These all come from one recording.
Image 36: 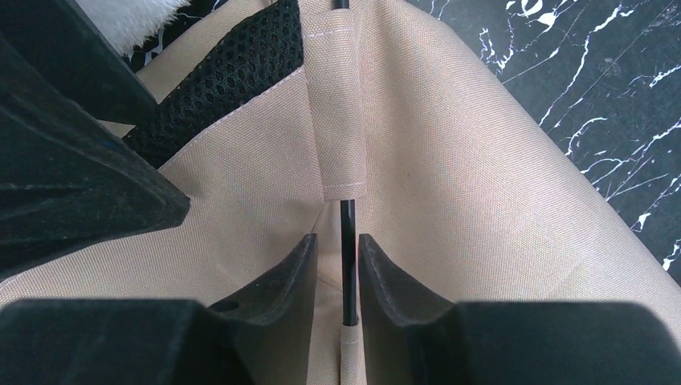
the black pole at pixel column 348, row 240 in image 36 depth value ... 0.143 meters
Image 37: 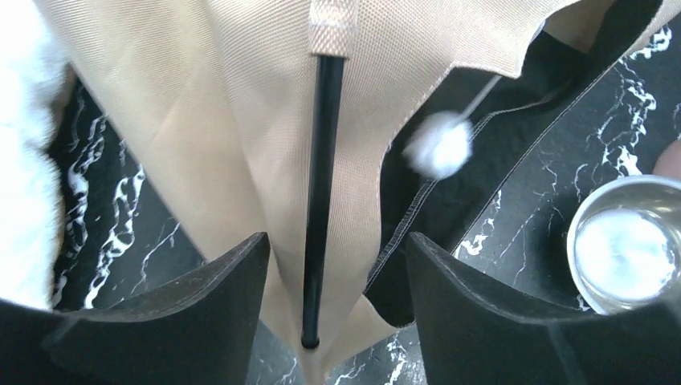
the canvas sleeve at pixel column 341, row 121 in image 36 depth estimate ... 0.132 meters
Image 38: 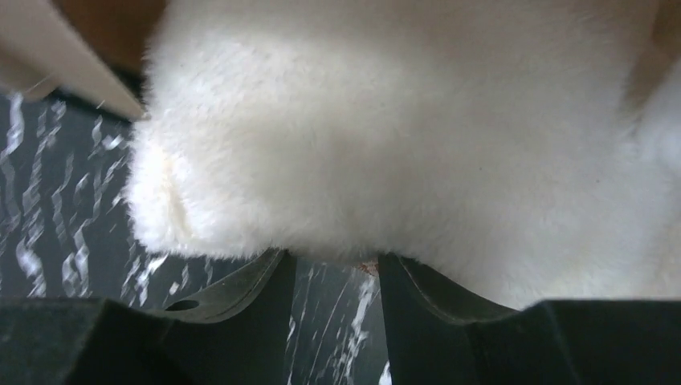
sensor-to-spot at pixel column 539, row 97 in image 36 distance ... 0.210 meters
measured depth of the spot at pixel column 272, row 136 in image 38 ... 0.131 meters
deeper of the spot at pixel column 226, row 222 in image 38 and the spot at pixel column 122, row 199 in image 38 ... The spot at pixel column 122, row 199 in image 38
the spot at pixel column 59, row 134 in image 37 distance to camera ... 0.357 meters
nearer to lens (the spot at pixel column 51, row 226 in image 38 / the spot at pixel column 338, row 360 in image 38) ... The spot at pixel column 338, row 360 in image 38
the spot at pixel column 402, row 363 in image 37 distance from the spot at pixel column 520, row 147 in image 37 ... 0.215 meters
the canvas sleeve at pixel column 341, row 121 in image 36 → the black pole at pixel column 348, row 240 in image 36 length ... 0.049 meters
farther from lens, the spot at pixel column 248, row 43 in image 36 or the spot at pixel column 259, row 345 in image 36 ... The spot at pixel column 248, row 43 in image 36
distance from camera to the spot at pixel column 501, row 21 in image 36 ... 0.200 meters
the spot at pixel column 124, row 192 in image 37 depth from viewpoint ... 0.346 meters
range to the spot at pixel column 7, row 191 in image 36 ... 0.078 meters
